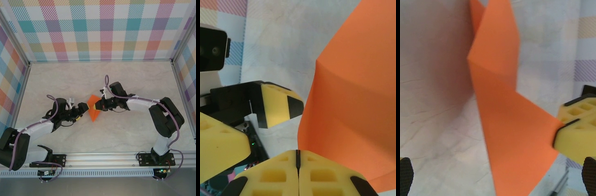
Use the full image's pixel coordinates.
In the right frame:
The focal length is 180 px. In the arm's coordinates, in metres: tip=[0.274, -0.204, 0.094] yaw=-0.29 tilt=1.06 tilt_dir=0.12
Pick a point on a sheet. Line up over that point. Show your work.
Sheet: pixel (507, 125)
Where the gripper would land: (405, 140)
Offset right in the picture ≈ 0.020 m
Offset up in the picture ≈ 0.016 m
Picture right, in the arm's axes = (cos(yaw), sin(yaw)) = (cos(-0.29), sin(-0.29)) = (0.958, -0.286)
Picture up, in the arm's axes = (-sin(yaw), cos(yaw)) = (0.286, 0.958)
Move = offset right × picture right + offset up × picture up = 0.020 × (0.958, -0.286) + 0.016 × (0.286, 0.958) = (0.024, 0.010) m
Target = tip + move = (0.274, -0.204) + (0.024, 0.010) = (0.298, -0.194) m
Length of the move = √(0.024² + 0.010²) = 0.026 m
Lined up before the move (within 0.02 m)? 0.026 ≥ 0.02, so no
